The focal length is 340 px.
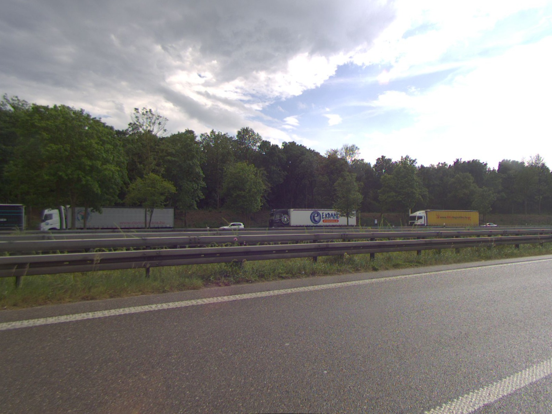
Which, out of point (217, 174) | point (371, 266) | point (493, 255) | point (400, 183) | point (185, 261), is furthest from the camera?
point (217, 174)

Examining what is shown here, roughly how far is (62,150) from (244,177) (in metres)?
18.0

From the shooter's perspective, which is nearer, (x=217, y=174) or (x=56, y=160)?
(x=56, y=160)

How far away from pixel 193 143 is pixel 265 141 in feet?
62.3

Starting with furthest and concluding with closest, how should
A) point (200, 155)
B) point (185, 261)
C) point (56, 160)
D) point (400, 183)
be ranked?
point (200, 155) > point (400, 183) > point (56, 160) > point (185, 261)

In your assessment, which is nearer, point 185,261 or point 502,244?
point 185,261

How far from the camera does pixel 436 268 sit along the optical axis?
9379 millimetres

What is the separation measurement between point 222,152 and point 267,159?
10.0m

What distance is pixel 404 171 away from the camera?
5141 centimetres

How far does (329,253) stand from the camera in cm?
943

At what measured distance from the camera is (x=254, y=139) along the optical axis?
7923 centimetres

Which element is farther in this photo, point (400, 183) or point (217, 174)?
point (217, 174)

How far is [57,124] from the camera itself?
32.8m

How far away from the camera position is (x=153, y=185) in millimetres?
32042

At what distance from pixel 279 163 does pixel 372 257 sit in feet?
235

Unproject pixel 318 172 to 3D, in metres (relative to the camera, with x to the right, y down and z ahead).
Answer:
(8.91, -6.78, 69.70)

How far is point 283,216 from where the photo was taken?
5941cm

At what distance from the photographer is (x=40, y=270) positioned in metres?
5.59

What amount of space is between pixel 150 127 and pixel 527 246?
114 feet

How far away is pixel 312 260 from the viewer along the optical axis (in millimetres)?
8259

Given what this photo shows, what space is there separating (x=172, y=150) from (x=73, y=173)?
31.4 meters

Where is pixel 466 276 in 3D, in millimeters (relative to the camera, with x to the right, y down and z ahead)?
(4358, 1521, 7600)

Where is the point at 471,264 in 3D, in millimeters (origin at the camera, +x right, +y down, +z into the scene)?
(5456, 1545, 9244)
